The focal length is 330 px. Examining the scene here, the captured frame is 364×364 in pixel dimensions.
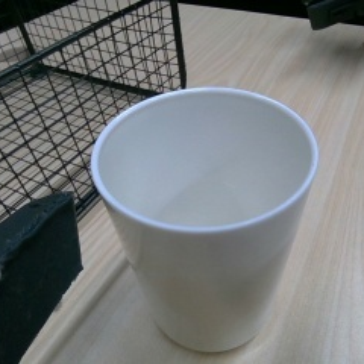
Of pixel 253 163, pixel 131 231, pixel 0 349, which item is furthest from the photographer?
pixel 253 163

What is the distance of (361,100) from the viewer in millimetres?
300

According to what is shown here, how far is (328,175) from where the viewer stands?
0.769ft

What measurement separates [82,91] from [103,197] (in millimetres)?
290

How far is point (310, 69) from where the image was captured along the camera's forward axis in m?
0.354

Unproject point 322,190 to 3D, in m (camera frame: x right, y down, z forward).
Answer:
(0.098, 0.006, 0.224)

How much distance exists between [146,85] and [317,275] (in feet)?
0.849

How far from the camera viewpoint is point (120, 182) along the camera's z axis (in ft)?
0.423

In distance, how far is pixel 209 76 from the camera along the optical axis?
358 millimetres

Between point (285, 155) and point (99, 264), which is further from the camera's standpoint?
point (99, 264)

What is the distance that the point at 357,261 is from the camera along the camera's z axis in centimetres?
18.2

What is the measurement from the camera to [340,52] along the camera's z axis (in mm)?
377

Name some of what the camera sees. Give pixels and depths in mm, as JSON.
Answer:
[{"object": "cup", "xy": [207, 212], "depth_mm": 176}]

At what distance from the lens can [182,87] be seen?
11.60 inches

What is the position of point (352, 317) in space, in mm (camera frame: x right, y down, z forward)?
(86, 69, 160)

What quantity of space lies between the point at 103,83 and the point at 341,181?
0.256 meters
